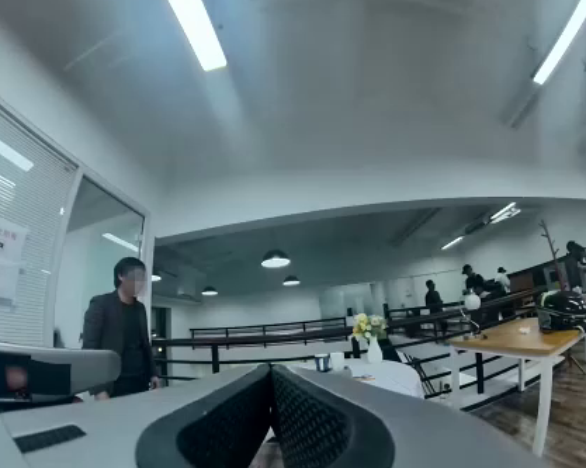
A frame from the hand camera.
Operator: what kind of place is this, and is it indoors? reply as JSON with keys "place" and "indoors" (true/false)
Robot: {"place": "office-like space", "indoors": true}
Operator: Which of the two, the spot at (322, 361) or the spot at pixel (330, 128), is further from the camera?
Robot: the spot at pixel (330, 128)
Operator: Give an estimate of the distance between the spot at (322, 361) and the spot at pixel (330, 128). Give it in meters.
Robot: 2.62 m
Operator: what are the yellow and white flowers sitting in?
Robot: a white vase
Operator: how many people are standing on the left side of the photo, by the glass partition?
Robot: just one
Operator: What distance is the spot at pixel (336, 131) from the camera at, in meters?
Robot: 2.60 m
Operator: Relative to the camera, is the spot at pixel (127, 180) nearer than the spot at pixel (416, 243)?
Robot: yes
